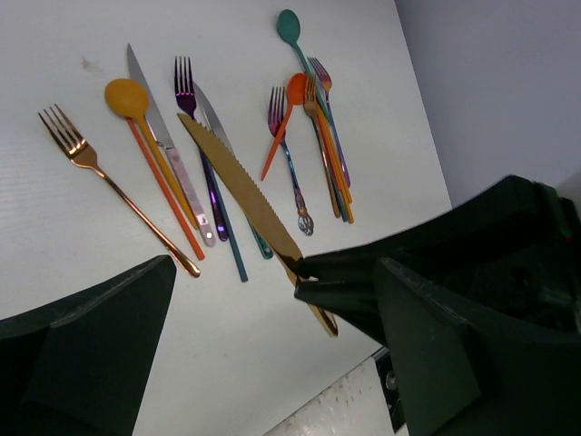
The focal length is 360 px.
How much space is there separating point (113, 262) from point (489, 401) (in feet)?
1.12

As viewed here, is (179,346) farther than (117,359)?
Yes

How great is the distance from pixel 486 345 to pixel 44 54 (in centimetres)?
41.4

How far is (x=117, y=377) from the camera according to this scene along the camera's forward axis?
0.10m

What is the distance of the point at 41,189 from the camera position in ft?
1.02

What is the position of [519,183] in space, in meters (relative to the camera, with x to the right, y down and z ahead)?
(0.101, -0.017, 0.152)

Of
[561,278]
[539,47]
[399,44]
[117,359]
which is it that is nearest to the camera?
[117,359]

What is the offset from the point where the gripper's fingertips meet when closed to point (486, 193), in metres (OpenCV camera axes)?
(0.097, -0.030, 0.013)

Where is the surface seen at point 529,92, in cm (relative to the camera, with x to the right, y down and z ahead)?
(43.3, -23.4, 62.5)

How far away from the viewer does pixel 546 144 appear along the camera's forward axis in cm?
62.6

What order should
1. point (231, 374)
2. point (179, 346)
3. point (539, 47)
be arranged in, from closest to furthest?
1. point (179, 346)
2. point (231, 374)
3. point (539, 47)

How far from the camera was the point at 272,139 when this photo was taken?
47.7cm

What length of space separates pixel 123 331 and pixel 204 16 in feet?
1.47

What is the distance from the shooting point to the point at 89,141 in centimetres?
34.1

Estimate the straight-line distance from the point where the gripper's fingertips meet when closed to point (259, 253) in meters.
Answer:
0.29

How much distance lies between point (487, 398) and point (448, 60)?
0.80 meters

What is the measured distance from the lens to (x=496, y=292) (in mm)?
139

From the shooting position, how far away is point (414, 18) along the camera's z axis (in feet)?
2.45

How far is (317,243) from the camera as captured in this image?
497 millimetres

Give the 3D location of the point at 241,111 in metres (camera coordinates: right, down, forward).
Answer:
(-0.058, -0.143, 0.453)

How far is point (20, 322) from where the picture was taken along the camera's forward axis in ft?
0.26

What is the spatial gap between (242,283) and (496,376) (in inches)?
14.53

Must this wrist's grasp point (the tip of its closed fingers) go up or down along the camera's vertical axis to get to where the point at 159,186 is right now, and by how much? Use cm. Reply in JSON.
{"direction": "up", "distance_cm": 5.6}

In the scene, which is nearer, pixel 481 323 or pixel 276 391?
pixel 481 323

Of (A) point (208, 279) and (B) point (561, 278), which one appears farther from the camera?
(A) point (208, 279)

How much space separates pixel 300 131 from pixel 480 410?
18.60 inches

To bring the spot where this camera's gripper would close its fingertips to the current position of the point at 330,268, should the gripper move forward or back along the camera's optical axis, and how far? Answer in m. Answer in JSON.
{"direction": "forward", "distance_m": 0.047}
